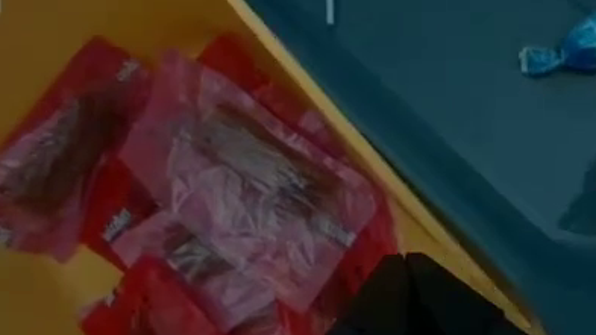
- camera-to-point [163, 29] distance: 225 mm
- point [88, 70] farther than point [554, 105] by: 33 mm
- depth to point [442, 84]: 210 mm
- point [97, 11] camera depth: 213 mm
